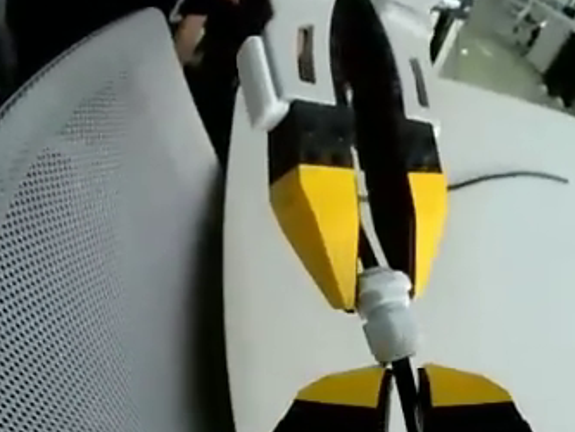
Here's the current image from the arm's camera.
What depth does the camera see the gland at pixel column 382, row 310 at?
0.115 m.

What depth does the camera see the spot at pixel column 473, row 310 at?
0.294 m.

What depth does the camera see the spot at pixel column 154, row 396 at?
0.202 m.

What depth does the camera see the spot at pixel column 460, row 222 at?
0.367 m.

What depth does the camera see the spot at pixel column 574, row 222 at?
0.401 m.

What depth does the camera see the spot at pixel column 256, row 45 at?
0.117 m.

